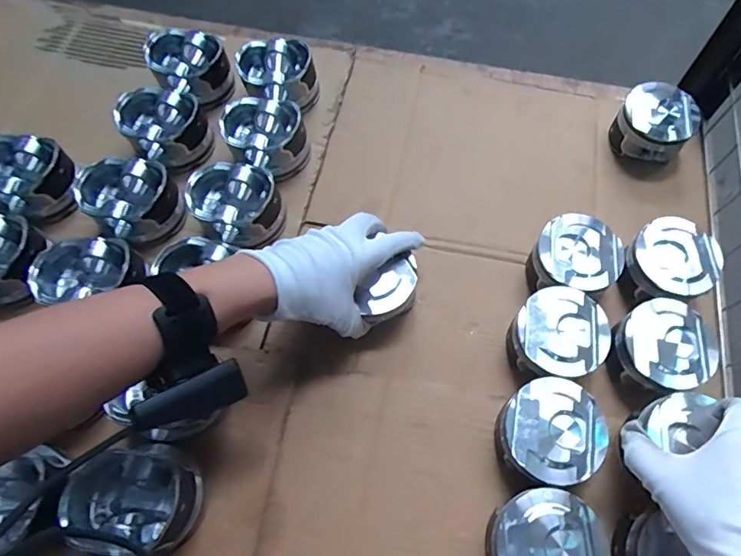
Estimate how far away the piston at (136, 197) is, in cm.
49.2
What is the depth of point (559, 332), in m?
0.427
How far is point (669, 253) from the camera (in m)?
0.471
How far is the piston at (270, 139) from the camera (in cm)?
54.1
